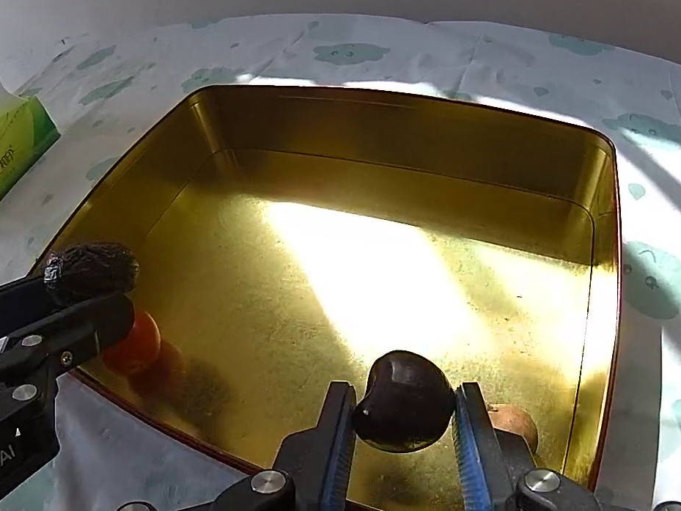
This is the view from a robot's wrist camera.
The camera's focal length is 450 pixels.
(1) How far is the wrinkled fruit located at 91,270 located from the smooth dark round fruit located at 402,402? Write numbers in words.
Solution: Twelve centimetres
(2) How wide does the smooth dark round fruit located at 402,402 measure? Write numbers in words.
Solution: Two centimetres
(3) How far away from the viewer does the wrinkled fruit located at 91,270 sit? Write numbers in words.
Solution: Thirteen centimetres
